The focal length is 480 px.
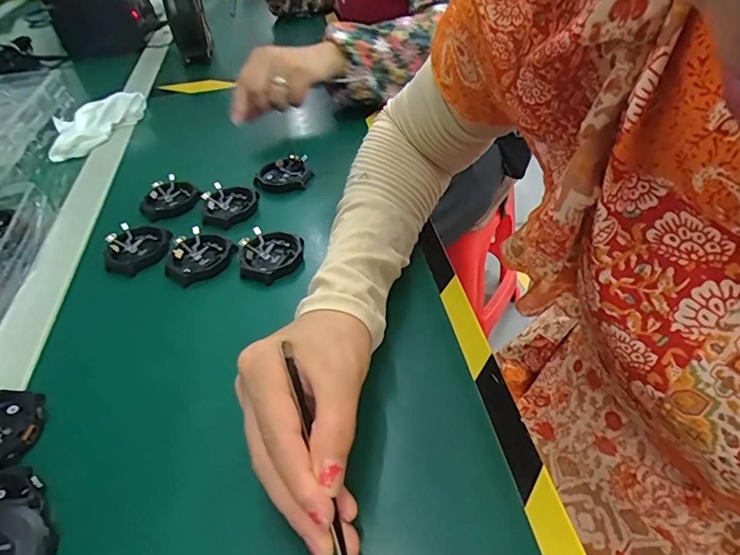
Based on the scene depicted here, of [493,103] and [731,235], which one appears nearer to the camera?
[731,235]

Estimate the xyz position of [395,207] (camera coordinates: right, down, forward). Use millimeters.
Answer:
(18, -50, 340)

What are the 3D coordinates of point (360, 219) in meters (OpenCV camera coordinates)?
(-0.007, -0.040, 0.327)

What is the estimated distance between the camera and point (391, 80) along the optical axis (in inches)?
21.88

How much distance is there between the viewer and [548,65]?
20.9 centimetres

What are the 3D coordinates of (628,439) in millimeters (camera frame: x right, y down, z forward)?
(176, 110, 325)

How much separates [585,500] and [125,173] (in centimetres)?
53.6

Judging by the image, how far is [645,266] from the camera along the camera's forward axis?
21.7cm

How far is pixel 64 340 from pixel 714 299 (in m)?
0.39

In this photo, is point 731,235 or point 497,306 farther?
point 497,306

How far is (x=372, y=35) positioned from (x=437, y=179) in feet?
0.84

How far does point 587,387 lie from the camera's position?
361 millimetres

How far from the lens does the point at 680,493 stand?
0.30 meters

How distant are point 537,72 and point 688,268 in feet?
0.36

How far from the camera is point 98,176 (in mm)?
536

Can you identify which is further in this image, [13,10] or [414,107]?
[13,10]

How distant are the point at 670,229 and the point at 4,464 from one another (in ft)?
1.18

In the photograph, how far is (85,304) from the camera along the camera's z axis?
14.24 inches

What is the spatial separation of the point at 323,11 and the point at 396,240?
752 mm

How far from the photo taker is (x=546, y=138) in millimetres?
258

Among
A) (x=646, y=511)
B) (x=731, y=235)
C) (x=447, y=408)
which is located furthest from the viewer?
(x=646, y=511)

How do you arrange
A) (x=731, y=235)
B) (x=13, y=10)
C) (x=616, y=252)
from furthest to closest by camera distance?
1. (x=13, y=10)
2. (x=616, y=252)
3. (x=731, y=235)

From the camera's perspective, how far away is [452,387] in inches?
11.24
